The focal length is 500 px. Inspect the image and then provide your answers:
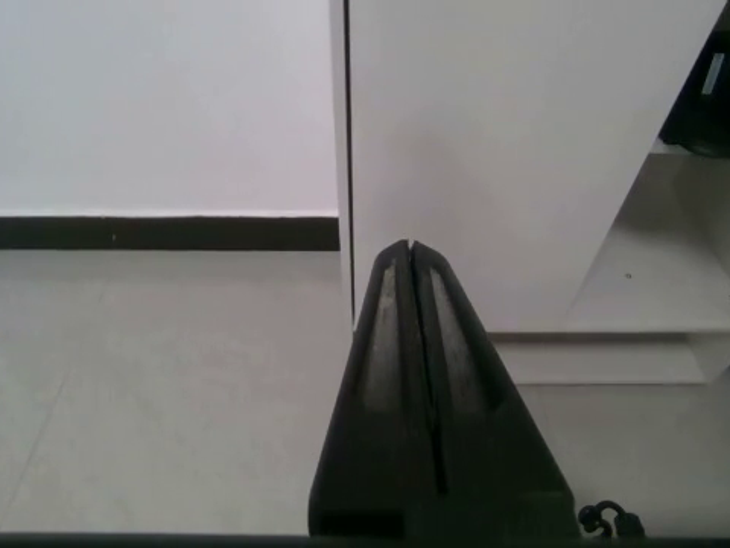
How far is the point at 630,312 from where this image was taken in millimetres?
527

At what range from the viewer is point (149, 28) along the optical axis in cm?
52.4

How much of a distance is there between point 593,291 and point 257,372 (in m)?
0.410

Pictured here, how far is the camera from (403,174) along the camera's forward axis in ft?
1.191

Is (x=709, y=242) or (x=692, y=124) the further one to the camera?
(x=709, y=242)

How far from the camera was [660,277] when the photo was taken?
55.6 centimetres

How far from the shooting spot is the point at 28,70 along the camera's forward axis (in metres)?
0.555

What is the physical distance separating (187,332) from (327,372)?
196 mm

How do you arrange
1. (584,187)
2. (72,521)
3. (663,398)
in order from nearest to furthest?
(584,187) < (72,521) < (663,398)

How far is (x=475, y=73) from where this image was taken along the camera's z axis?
1.012ft

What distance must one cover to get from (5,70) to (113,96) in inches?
4.56

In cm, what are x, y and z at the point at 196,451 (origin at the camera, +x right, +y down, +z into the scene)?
(-19.2, 20.2, 55.8)

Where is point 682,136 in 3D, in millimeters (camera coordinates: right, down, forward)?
(259, -113, 398)

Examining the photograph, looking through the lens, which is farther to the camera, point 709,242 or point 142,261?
point 142,261

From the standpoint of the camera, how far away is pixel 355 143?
34.3 cm

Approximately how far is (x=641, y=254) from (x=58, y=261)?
0.793 metres

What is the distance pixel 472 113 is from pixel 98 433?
1.768 ft

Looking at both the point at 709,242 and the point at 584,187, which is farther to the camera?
the point at 709,242

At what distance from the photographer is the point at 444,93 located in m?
0.317

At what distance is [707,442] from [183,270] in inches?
28.34

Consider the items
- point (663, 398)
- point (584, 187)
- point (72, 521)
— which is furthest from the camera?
point (663, 398)

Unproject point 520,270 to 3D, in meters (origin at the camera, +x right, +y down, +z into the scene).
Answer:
(0.140, -0.003, 0.443)

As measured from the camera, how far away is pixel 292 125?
60.6 cm
